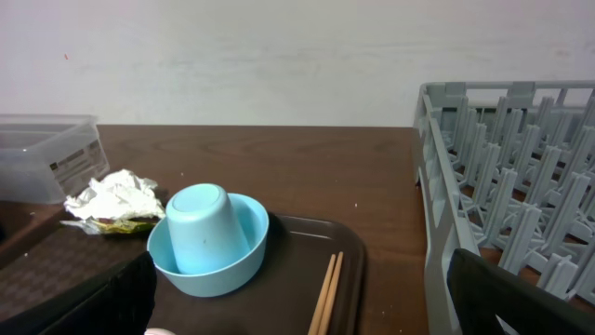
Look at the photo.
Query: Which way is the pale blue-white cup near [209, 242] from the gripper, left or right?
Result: Left
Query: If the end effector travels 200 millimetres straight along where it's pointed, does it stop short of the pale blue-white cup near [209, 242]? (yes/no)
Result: No
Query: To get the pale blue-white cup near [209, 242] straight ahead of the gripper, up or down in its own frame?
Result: Down
